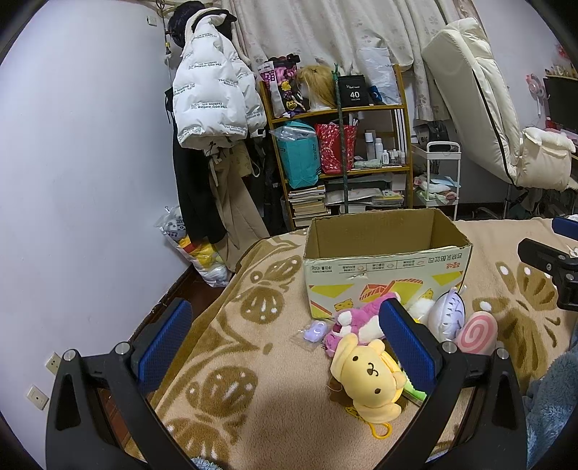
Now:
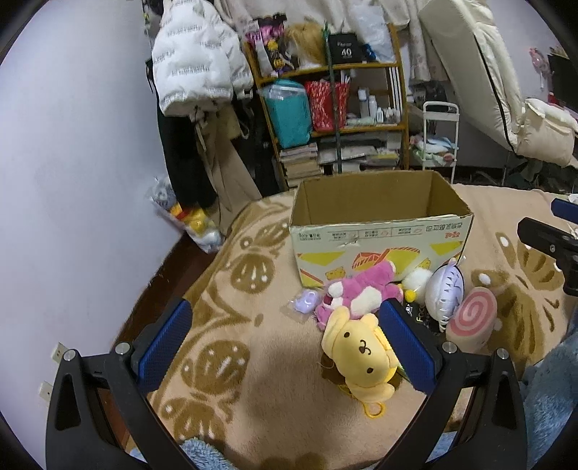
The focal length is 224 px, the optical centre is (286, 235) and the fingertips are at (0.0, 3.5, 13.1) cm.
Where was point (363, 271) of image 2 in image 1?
[370, 302]
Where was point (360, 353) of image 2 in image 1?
[368, 375]
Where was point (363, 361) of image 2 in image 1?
[371, 382]
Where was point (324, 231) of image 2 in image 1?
[336, 263]
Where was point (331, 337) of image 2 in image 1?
[340, 362]
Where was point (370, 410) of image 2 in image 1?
[377, 431]
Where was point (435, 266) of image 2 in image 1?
[437, 295]
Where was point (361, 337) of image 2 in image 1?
[369, 361]
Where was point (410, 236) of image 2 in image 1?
[414, 268]
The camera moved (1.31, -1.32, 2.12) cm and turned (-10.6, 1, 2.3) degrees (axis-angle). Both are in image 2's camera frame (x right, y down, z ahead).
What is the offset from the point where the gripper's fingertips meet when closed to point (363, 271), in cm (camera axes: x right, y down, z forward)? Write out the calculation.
Match in image 1: (370, 302)
Lens distortion: too large to triangulate
Depth by eye ~ 29.7 cm
Right of the camera ~ 10.9 cm
Down from the camera ~ 5.0 cm
From the fingertips = (right, down, depth) - fingertips = (10.9, 5.0, 29.7) - (0.0, 3.5, 13.1) = (10.9, 1.5, 16.6) cm
Would the fingertips close on that exact spot? no
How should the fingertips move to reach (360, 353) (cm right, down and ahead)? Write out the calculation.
Match in image 1: (368, 375)
Lens distortion: too large to triangulate
Depth by eye ~ 19.4 cm
Right of the camera ~ 7.5 cm
Down from the camera ~ 11.9 cm
From the fingertips = (right, down, depth) - fingertips = (7.5, 11.9, 19.4) - (0.0, 3.5, 13.1) = (7.5, 8.4, 6.3) cm
Would the fingertips close on that exact spot? no
